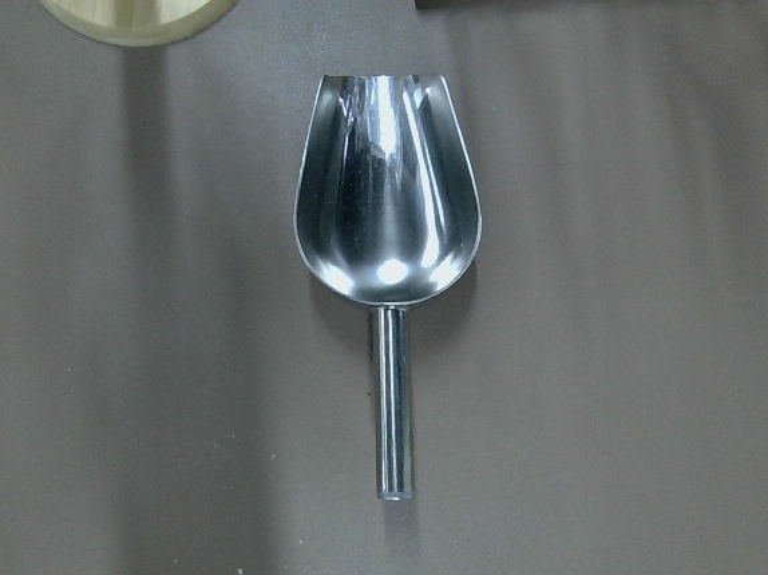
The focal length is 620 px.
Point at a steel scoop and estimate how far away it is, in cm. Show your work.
Pixel: (390, 227)
Edges: (388, 75), (388, 499)
Apparent span = 499 - 75 = 424 px
True span ≈ 23.1 cm
Distance = focal length · true span / apparent span = 620 · 23.1 / 424 = 33.8 cm
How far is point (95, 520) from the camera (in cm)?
34.6
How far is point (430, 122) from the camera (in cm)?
33.9
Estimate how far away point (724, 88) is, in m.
0.36
